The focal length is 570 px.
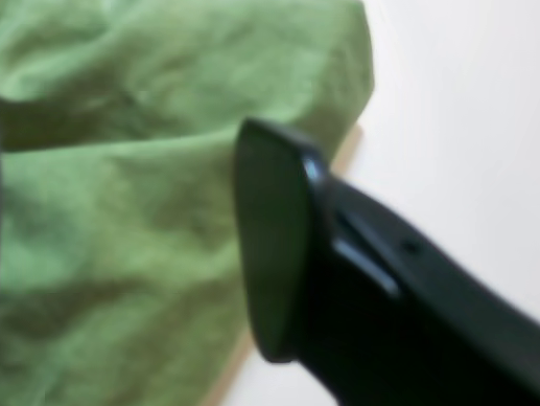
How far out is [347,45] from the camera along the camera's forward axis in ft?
0.63

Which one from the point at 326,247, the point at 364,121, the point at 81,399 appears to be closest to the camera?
the point at 326,247

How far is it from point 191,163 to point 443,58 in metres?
0.14

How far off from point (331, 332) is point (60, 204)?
9.1 centimetres

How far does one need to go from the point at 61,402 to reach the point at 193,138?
8.3 centimetres

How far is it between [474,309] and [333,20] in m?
0.14

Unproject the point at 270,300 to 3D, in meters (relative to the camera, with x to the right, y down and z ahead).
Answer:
(0.000, 0.016, 0.097)

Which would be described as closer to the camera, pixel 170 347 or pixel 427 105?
pixel 170 347

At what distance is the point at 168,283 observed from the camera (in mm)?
158

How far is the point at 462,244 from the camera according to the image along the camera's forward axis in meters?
0.23

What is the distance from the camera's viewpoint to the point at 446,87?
0.26 metres

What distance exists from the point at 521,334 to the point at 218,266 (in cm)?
10.7

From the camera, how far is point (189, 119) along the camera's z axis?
17.0 centimetres

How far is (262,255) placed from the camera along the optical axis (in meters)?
0.10

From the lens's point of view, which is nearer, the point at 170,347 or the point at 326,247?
the point at 326,247

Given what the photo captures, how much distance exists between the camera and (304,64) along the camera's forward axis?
18.2 cm

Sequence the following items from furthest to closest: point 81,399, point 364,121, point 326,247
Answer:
point 364,121 → point 81,399 → point 326,247

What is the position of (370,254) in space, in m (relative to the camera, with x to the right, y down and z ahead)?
(0.012, 0.007, 0.081)

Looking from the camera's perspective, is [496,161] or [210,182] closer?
[210,182]

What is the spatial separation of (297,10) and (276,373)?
11.8 centimetres

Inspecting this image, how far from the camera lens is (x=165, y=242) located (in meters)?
0.16

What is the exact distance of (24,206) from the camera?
0.15 metres

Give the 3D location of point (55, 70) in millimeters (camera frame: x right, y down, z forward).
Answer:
(-62, -39, 158)
